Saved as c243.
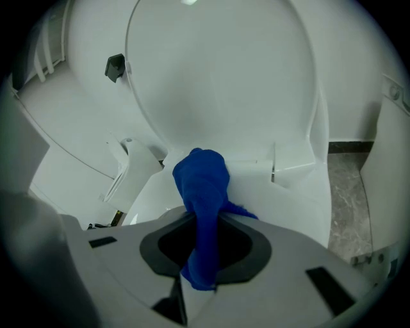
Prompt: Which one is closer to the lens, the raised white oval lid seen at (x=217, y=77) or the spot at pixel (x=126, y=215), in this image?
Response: raised white oval lid seen at (x=217, y=77)

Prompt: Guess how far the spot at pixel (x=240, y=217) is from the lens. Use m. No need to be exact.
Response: 0.08

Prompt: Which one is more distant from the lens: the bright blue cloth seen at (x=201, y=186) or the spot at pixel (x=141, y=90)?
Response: spot at pixel (x=141, y=90)

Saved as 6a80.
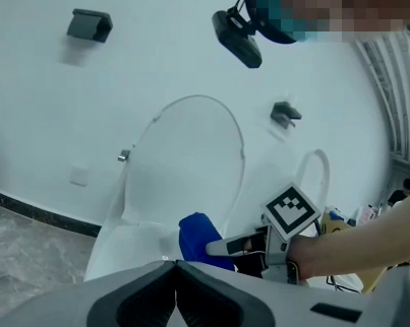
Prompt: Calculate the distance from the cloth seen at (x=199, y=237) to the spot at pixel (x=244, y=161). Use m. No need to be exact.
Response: 0.32

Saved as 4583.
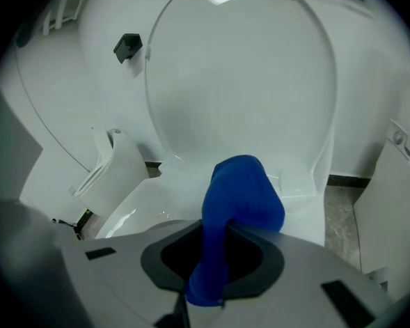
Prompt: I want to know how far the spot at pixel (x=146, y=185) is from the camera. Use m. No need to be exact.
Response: 0.21

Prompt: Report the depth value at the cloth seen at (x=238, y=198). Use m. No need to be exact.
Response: 0.10

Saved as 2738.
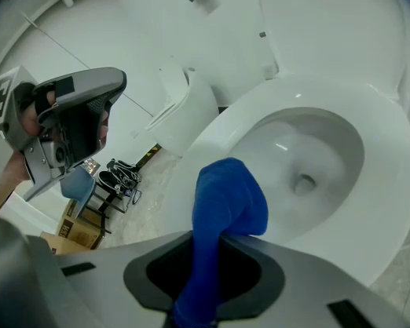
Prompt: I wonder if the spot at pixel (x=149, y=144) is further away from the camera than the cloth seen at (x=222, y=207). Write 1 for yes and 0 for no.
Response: 1

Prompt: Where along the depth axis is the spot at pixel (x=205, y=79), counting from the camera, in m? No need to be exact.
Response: 0.87

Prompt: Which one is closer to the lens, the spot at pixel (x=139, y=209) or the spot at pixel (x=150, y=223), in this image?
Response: spot at pixel (x=150, y=223)

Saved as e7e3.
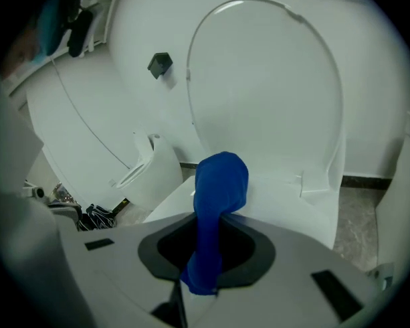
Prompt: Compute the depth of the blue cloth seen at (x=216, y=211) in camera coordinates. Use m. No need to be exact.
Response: 0.10

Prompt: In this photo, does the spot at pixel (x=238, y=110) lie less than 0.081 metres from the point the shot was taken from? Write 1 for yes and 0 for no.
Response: 0

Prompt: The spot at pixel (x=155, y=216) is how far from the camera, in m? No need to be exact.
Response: 0.23

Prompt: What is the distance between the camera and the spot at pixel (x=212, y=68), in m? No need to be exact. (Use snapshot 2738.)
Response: 0.88

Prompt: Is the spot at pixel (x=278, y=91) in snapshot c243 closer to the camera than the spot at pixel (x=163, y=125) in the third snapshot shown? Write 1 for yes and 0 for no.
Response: 1

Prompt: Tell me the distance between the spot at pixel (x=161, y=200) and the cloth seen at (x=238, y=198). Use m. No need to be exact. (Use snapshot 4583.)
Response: 0.15

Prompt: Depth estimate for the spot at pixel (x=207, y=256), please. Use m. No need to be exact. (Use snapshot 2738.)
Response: 0.08

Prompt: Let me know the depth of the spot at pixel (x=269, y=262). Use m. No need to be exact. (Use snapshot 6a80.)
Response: 0.19

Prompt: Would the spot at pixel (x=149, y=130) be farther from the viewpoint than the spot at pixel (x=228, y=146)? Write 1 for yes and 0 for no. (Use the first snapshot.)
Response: 1

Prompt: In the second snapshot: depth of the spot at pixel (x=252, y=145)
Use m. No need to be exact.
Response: 0.92

